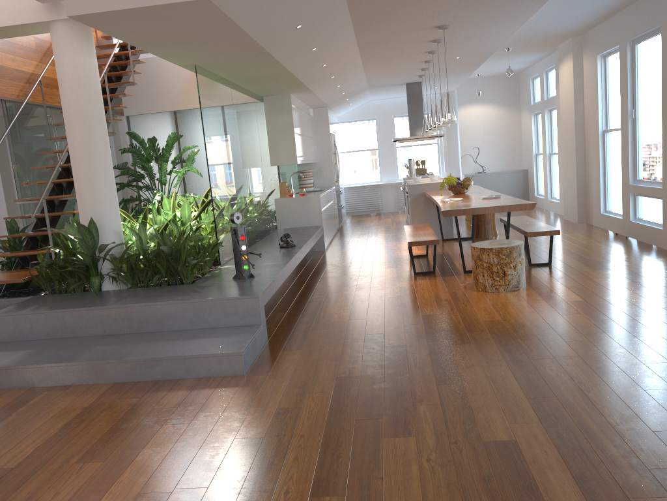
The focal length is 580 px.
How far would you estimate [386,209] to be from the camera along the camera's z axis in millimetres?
13372

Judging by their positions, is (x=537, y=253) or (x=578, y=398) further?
(x=537, y=253)

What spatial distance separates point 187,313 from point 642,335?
10.1 ft

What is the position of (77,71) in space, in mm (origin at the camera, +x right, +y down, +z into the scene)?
(-2070, -1444, 4666)

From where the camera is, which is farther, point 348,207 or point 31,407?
point 348,207

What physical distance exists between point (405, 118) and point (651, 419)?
11.2m

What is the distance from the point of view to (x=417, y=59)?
310 inches

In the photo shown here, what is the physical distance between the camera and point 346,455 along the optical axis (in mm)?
2514

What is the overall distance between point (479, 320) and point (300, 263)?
3.57 meters

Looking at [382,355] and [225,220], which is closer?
[382,355]

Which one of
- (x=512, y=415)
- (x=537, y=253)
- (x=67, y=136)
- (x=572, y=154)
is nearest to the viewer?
(x=512, y=415)

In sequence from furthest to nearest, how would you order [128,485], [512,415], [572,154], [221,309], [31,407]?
[572,154]
[221,309]
[31,407]
[512,415]
[128,485]

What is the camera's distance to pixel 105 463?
2650 mm

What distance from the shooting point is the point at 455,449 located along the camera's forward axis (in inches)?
97.6

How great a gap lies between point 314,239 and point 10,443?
15.5ft

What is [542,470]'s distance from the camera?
2260mm

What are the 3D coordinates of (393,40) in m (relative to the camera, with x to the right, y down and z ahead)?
(0.67, -2.33, 6.43)

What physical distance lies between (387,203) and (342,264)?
641cm

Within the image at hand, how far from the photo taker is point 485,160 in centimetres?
1248

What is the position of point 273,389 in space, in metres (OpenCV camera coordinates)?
(-0.35, 0.80, 3.35)

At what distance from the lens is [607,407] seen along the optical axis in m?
2.73

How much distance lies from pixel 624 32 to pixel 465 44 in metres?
1.84

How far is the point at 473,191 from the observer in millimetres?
7655
